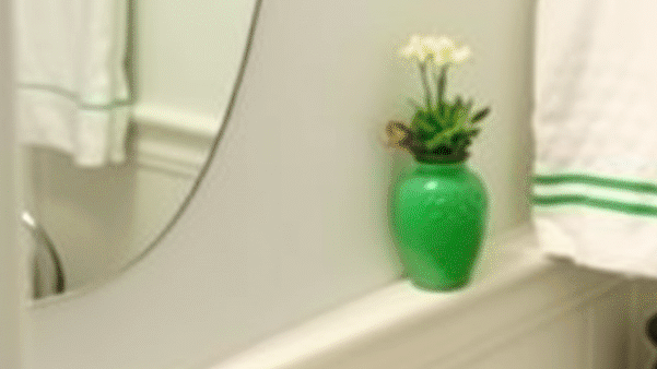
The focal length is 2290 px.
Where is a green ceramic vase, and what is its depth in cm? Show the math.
Position in the image: (438, 221)
Opposite edges: (438, 159), (438, 287)
Size in the image = 287 - 159 = 128 px
True size: about 12.2 cm
Depth = focal length * true size / size in the image = 2290 * 12.2 / 128 = 218.3 cm
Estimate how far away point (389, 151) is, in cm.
218.8
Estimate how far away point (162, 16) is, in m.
1.928
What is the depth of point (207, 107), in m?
1.972
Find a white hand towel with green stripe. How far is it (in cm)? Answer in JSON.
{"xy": [631, 110], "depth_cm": 232.7}
